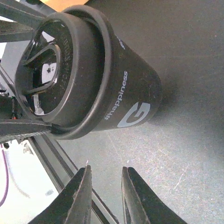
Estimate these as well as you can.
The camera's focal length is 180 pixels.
Q1. Camera distance of the cup seen at (117, 89) (inches)?
A1. The camera is 4.1 in from the cup seen at (117, 89).

Q2. Let me know the depth of the surface at (145, 161). Give it in inches.
A2. Roughly 7.7 in.

Q3. whether the surface at (188, 77) is farther from the viewer than the surface at (5, 97)
(yes/no)
A3. no

Q4. Would you say the surface at (148, 80) is behind the surface at (86, 129), depth-wise, from the camera's view? (yes/no)
A4. yes

Q5. How far away from the viewer does the surface at (172, 30) sit (inches)?
A5. Approximately 7.7 in.

Q6. From this vantage point, how far off is the surface at (45, 108) (inches)?
A6. Estimated at 4.4 in.

Q7. Compute the norm of the vector from the surface at (86, 129) to the cup seen at (117, 89). Give it in inches.
A7. Around 1.2 in, point to point.

